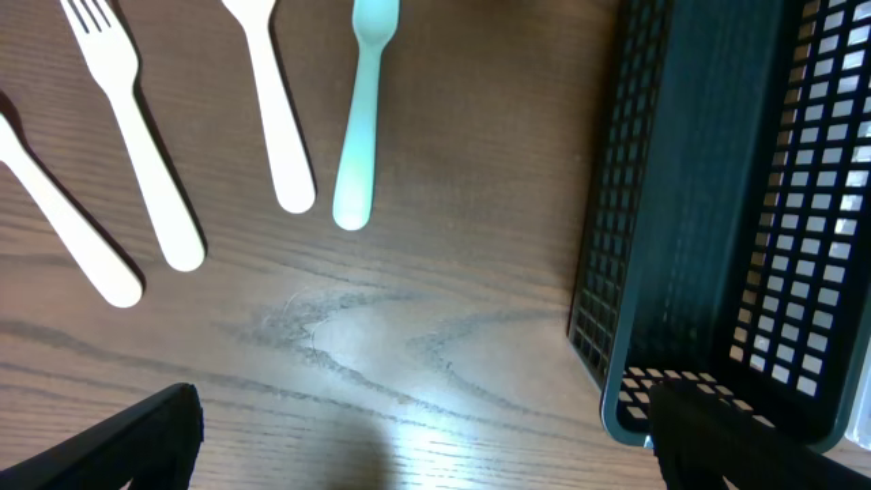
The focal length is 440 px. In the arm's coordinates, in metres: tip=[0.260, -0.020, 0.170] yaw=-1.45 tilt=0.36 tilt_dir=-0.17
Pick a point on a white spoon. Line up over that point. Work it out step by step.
White spoon: pixel (106, 271)
Where the gripper would land: (407, 266)
Gap right in the image: about -0.177 m
Gap up in the image: about -0.002 m
Image right, in the arm's axes = (cos(yaw), sin(yaw)) = (cos(-1.45), sin(-1.45)) = (0.121, -0.993)
Image up, in the arm's axes = (-sin(yaw), cos(yaw)) = (0.993, 0.121)
Move = gap right * image right + gap up * image up = -0.177 * (0.121, -0.993) + (-0.002) * (0.993, 0.121) = (-0.023, 0.176) m
New position = tip + move = (0.260, -0.020) + (-0.023, 0.176) = (0.237, 0.156) m
Distance to move = sqrt((-0.023)^2 + 0.176^2) = 0.177 m
Lined up before the move (within 0.02 m)? 0.177 >= 0.02, so no
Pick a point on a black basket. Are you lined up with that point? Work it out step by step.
Black basket: pixel (721, 297)
Where the gripper would land: (407, 266)
Gap right in the image: about 0.209 m
Gap up in the image: about -0.022 m
Image right, in the arm's axes = (cos(yaw), sin(yaw)) = (cos(-1.45), sin(-1.45)) = (0.121, -0.993)
Image up, in the arm's axes = (-sin(yaw), cos(yaw)) = (0.993, 0.121)
Move = gap right * image right + gap up * image up = 0.209 * (0.121, -0.993) + (-0.022) * (0.993, 0.121) = (0.003, -0.210) m
New position = tip + move = (0.260, -0.020) + (0.003, -0.210) = (0.263, -0.230) m
Distance to move = sqrt(0.003^2 + (-0.210)^2) = 0.210 m
Lined up (within 0.02 m)? 0.210 >= 0.02, so no
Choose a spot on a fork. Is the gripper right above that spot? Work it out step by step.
Fork: pixel (98, 29)
Where the gripper would land: (407, 266)
Gap right in the image: about -0.168 m
Gap up in the image: about 0.133 m
Image right, in the arm's axes = (cos(yaw), sin(yaw)) = (cos(-1.45), sin(-1.45)) = (0.121, -0.993)
Image up, in the arm's axes = (-sin(yaw), cos(yaw)) = (0.993, 0.121)
Move = gap right * image right + gap up * image up = -0.168 * (0.121, -0.993) + 0.133 * (0.993, 0.121) = (0.112, 0.183) m
New position = tip + move = (0.260, -0.020) + (0.112, 0.183) = (0.372, 0.163) m
Distance to move = sqrt(0.112^2 + 0.183^2) = 0.215 m
Lined up (within 0.02 m)? 0.215 >= 0.02, so no
